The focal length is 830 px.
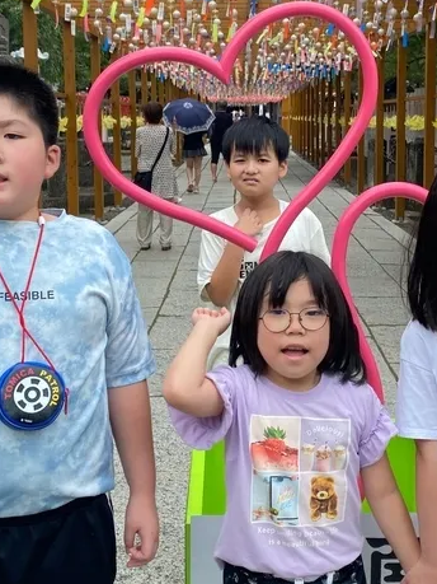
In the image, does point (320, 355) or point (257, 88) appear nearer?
point (320, 355)

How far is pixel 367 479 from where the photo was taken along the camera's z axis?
1.68 metres

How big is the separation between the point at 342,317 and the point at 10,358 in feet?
2.03

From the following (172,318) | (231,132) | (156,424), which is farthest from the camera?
(172,318)

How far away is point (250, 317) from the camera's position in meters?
1.65

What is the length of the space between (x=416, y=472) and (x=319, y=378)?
0.28 metres

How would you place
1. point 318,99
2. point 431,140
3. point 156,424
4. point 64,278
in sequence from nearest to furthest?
point 64,278
point 156,424
point 431,140
point 318,99

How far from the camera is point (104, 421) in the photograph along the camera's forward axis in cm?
159

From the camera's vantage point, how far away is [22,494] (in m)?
1.49

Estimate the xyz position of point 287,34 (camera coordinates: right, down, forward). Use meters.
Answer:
(1.01, -3.76, 11.85)

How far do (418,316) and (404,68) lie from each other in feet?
32.3

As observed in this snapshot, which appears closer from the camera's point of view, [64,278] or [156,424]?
[64,278]

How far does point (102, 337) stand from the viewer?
1.56 meters

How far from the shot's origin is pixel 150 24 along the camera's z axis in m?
10.5

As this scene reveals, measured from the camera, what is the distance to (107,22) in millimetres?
9712

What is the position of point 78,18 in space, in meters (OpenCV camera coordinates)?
(-1.68, -3.27, 9.82)

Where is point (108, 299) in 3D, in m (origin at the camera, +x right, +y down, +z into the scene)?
(-0.20, 0.01, 1.56)

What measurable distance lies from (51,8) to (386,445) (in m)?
7.93

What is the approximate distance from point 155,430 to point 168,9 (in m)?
6.65

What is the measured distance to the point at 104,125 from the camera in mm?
13199

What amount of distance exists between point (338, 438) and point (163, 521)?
5.99 feet

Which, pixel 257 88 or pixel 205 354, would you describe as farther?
pixel 257 88

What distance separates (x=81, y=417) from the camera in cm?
153
